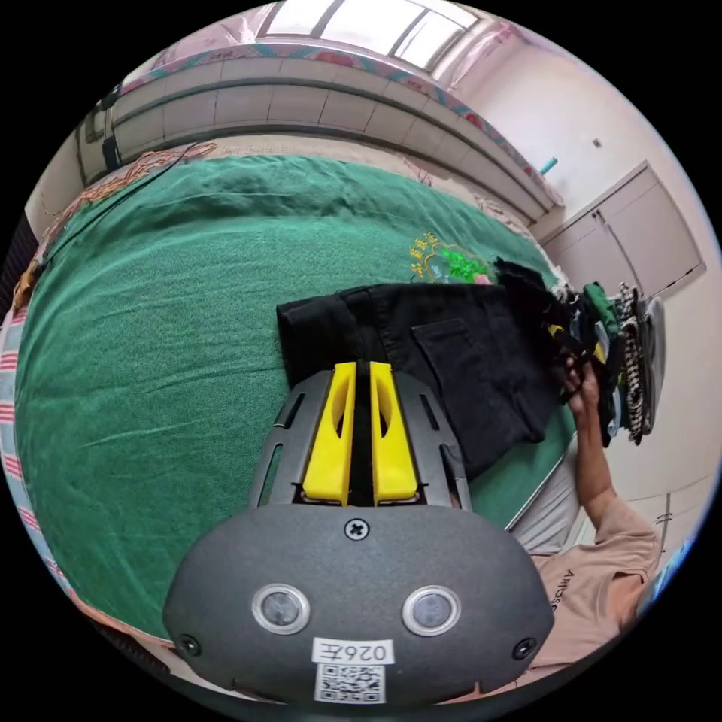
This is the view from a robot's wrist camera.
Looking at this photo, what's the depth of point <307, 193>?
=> Roughly 38.9 cm.
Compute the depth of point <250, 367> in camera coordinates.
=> About 27.0 cm from the camera.
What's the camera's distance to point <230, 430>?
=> That's 24.0 cm.
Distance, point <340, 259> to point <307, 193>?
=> ~22.4 cm
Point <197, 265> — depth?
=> 27.1 cm or so.
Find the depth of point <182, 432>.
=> Looks like 21.4 cm.
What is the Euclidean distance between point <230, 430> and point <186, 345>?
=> 13.9 cm
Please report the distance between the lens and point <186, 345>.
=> 24.2 cm.
